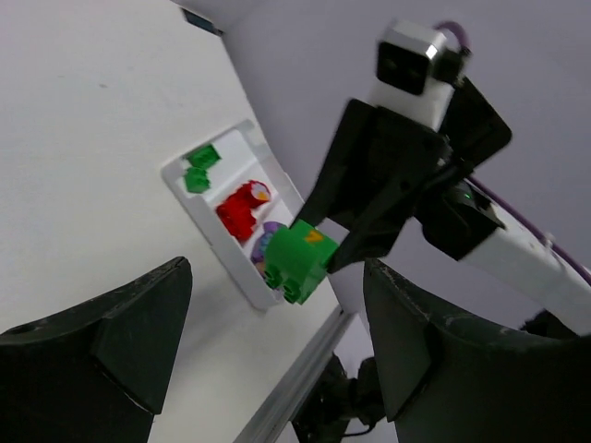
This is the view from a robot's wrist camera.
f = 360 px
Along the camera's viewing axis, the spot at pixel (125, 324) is 0.091 m out.
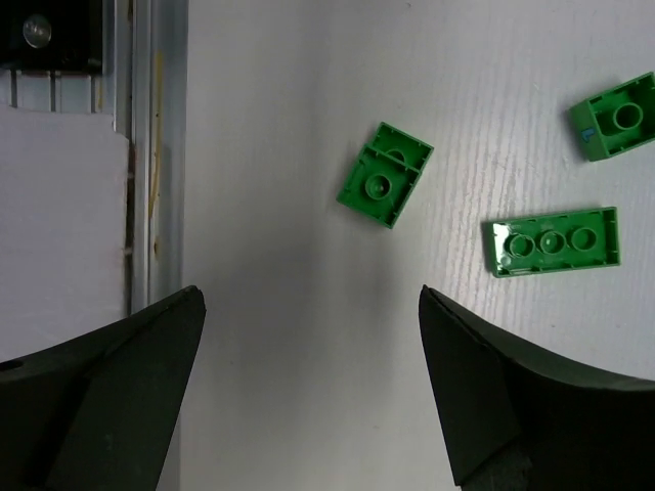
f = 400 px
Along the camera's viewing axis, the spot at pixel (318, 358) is 0.255 m out.
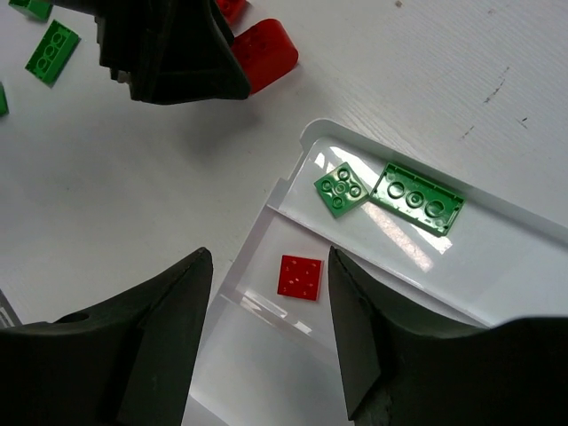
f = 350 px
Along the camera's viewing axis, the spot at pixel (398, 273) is 0.272 m out.
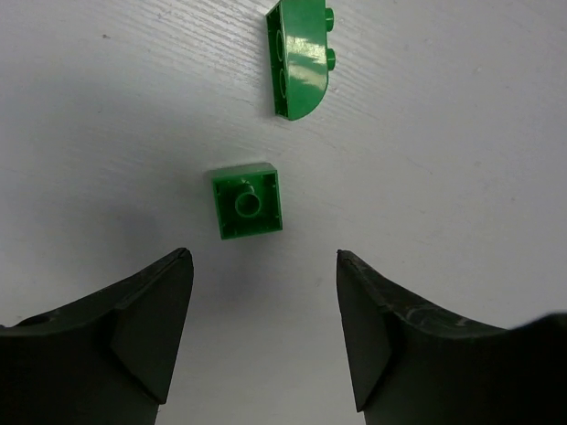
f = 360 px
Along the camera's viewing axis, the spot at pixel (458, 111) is 0.206 m out.
